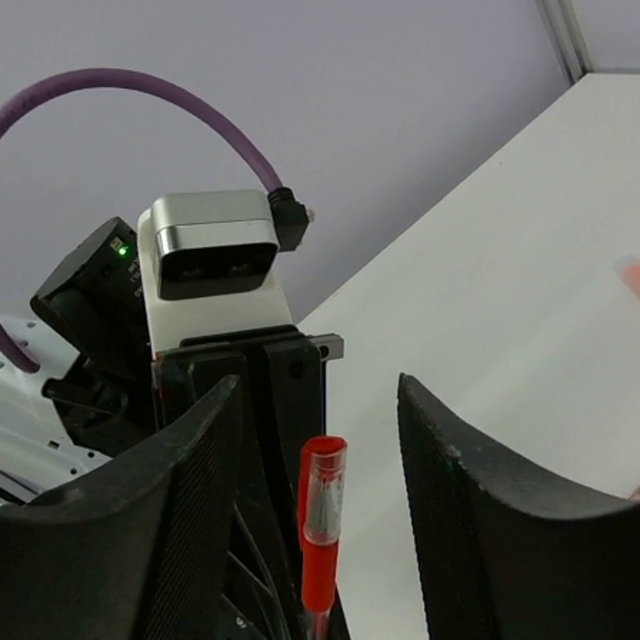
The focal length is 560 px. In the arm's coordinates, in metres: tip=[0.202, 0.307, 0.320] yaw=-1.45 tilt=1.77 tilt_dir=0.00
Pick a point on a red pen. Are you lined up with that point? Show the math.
Red pen: pixel (323, 453)
Where the gripper would land if lowered vertically: below the image
Gap right in the image ≈ -0.003 m
Gap up in the image ≈ -0.014 m, ignoring height (the point only appears above the landing spot because of the viewpoint)
Image right, in the arm's axes = (cos(yaw), sin(yaw)) = (cos(-1.45), sin(-1.45)) = (0.121, -0.993)
Image up, in the arm's axes = (-sin(yaw), cos(yaw)) = (0.993, 0.121)
Move = gap right × image right + gap up × image up = -0.003 × (0.121, -0.993) + (-0.014) × (0.993, 0.121) = (-0.014, 0.001) m
Target = tip + move = (0.202, 0.307) + (-0.014, 0.001) = (0.188, 0.308) m
Length of the move = √((-0.014)² + 0.001²) = 0.014 m
Lined up (within 0.02 m)? 0.014 < 0.02, so yes
